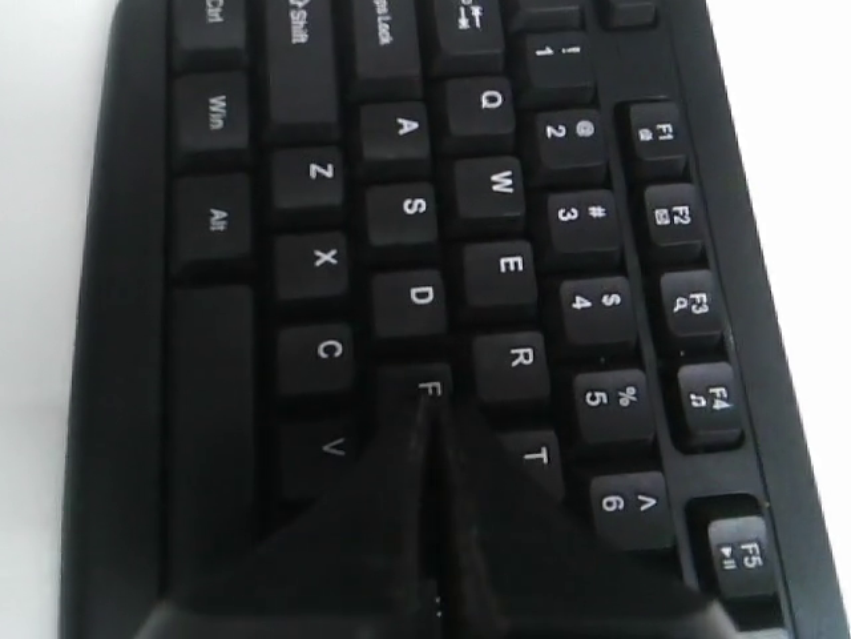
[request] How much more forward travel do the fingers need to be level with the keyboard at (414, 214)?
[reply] The keyboard at (414, 214) lies ahead of the gripper tips, along the gripper axis, by 0.032 meters.
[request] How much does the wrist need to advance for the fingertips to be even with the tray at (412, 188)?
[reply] This photo doesn't show any tray.
